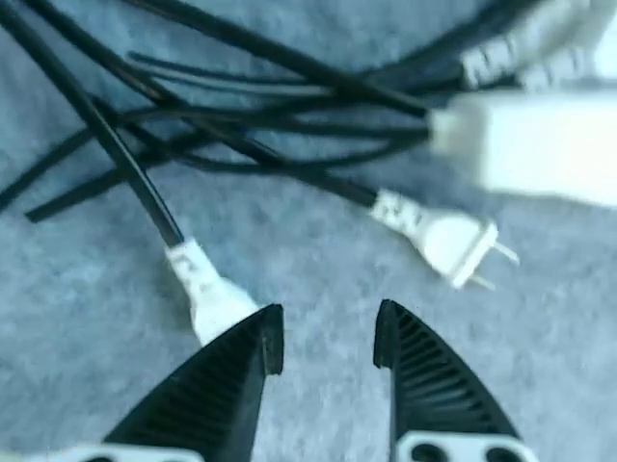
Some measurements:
Comparing how far pixel (159, 65) and pixel (308, 385) are from the camera, the farther is pixel (308, 385).
The distance separating the white plug at (448, 245) and pixel (308, 385) is roughly 71 mm.
The distance from the camera to the white plug at (448, 245) comes out to 138 mm.
